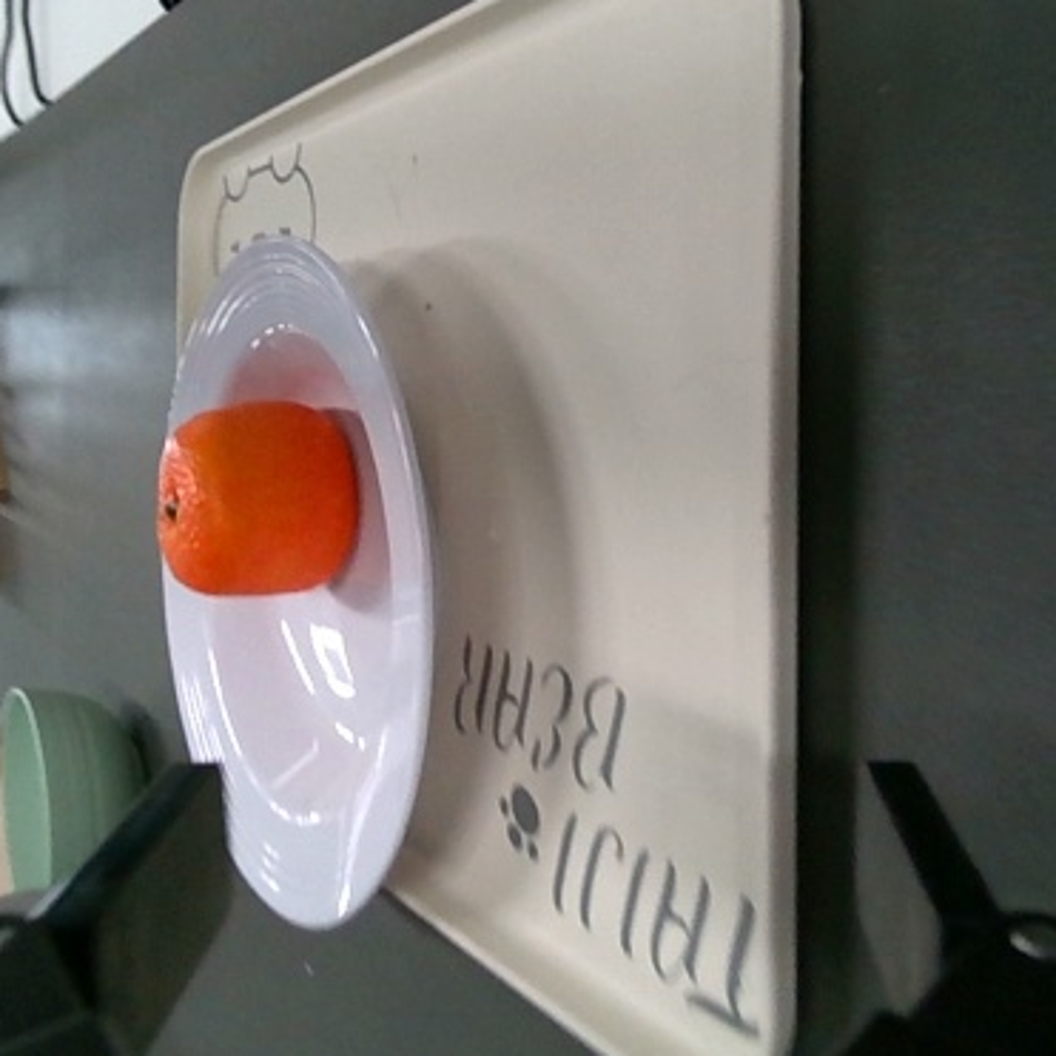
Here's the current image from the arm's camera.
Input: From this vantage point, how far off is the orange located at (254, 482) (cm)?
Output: 35.4 centimeters, roughly.
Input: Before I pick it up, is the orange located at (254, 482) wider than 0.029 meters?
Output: yes
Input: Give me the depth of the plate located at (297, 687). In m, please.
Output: Maybe 0.421 meters.
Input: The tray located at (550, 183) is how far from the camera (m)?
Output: I'd say 0.293 meters.
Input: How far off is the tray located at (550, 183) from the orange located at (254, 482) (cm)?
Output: Roughly 14.2 centimeters in a straight line.
